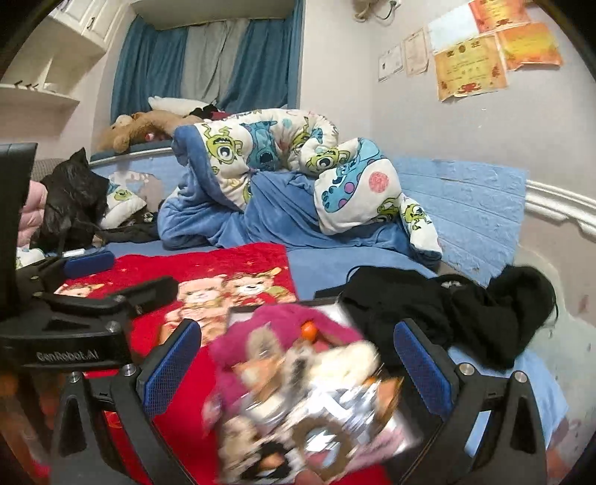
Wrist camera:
Q1. depth from camera for the red blanket at (238, 269)
Use millimeters. Return JSON.
A1. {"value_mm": 650}

Q2. the magenta plush at (282, 321) further from lens than the spot at pixel (403, 84)
Return JSON.
A2. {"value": false}

Q3. Where along the depth axis is the bed at (328, 261), counting from the camera? Use millimeters. Return JSON.
A3. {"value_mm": 731}

Q4. The rumpled quilt at (283, 157) is it farther from camera than the spot at pixel (294, 421)? Return JSON.
A4. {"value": true}

